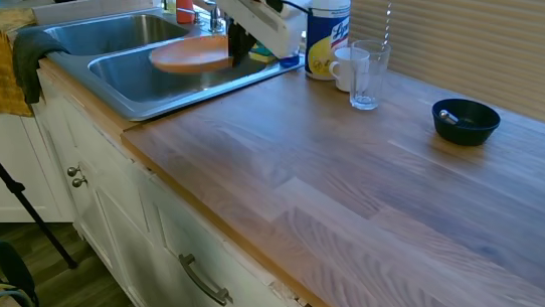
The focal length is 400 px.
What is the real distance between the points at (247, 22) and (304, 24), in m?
0.099
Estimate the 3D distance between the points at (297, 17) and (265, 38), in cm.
7.6
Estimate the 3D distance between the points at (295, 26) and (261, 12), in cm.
6.5
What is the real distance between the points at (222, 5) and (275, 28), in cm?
11.3
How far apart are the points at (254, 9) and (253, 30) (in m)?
0.034
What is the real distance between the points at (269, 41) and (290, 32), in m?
0.054
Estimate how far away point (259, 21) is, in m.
0.619
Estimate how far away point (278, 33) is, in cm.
60.7
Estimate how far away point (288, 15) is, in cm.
56.0
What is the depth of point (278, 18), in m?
0.580
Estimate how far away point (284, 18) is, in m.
0.568
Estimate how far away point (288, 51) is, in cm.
60.8
